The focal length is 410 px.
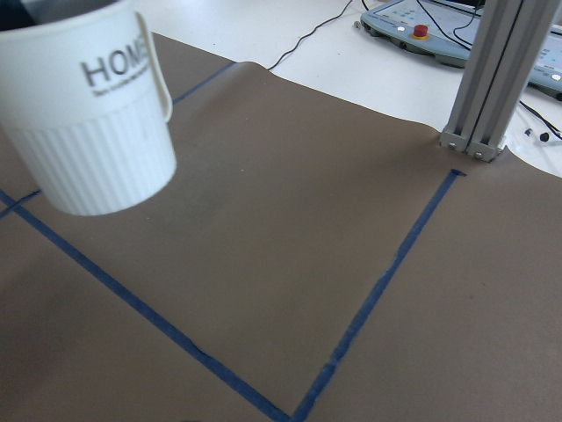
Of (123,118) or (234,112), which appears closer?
(123,118)

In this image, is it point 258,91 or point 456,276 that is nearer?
point 456,276

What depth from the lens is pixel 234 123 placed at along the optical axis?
0.577 meters

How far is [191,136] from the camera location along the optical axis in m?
0.561

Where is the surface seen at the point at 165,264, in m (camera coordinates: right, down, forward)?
(-0.119, 0.056, 0.416)

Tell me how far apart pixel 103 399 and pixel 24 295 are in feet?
0.481

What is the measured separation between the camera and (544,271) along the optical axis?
1.283 ft

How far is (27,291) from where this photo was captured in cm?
40.0

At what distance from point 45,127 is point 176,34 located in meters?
0.919

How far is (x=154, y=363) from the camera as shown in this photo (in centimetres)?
34.5

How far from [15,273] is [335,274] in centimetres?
32.6

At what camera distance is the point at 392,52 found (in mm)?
891

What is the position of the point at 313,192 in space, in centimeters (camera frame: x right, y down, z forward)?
(3.6, -2.0, 47.7)

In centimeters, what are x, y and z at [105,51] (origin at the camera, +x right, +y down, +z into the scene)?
(-8.2, -7.4, 19.0)

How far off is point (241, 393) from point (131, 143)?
0.712 feet

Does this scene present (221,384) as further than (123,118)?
Yes

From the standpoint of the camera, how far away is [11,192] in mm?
498

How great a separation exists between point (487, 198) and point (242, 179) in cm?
28.4

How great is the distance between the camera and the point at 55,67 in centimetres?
18.1

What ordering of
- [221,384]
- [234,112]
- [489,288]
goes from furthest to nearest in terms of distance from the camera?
[234,112] > [489,288] > [221,384]

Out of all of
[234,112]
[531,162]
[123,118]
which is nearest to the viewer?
[123,118]

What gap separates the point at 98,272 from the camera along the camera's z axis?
1.354 ft

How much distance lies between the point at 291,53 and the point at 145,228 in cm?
62.1
